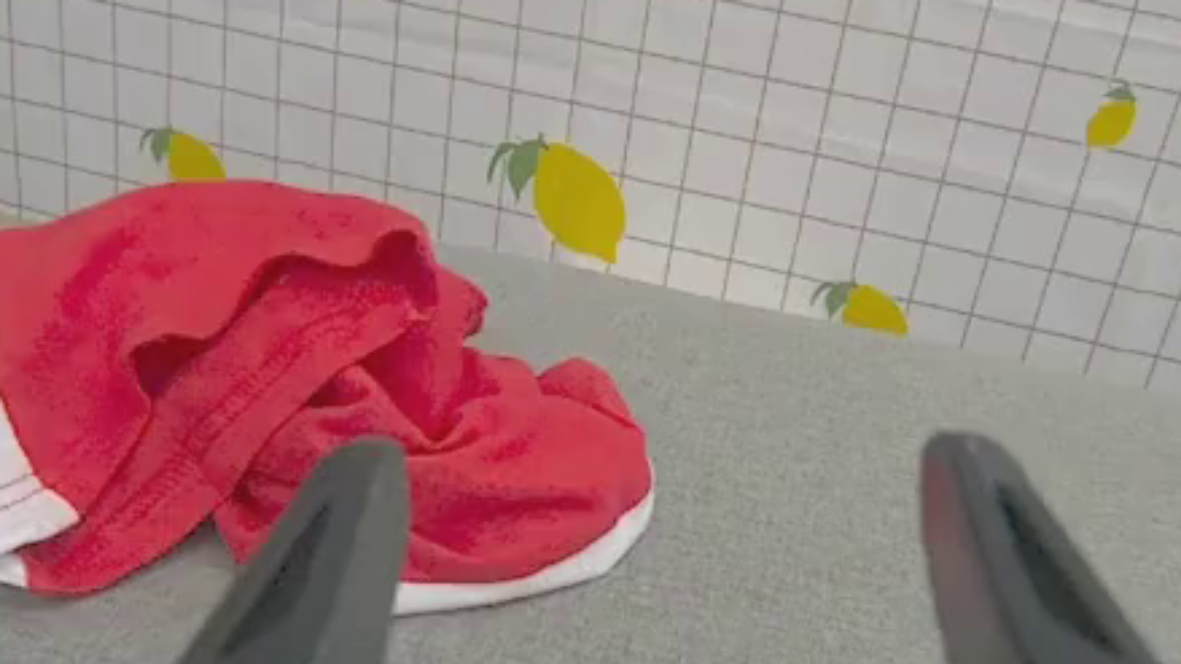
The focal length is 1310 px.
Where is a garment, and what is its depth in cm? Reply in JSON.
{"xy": [208, 380], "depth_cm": 34.0}
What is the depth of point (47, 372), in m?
0.339
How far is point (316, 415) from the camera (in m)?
0.331
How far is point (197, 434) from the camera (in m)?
0.340
